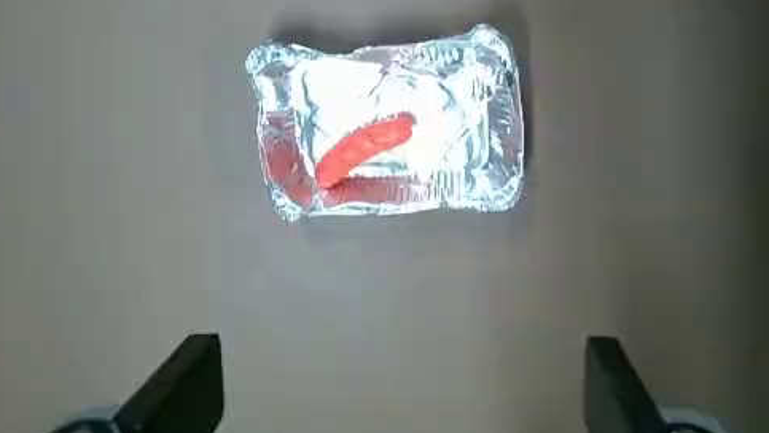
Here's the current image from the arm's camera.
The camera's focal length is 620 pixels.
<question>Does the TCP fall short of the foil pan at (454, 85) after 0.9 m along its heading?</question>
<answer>No.</answer>
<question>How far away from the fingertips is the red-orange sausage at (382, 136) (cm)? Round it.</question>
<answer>~40 cm.</answer>
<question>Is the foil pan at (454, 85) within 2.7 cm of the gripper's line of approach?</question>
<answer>No.</answer>
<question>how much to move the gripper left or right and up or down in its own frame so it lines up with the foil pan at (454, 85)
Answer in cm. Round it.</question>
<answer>1 cm right, 5 cm up.</answer>
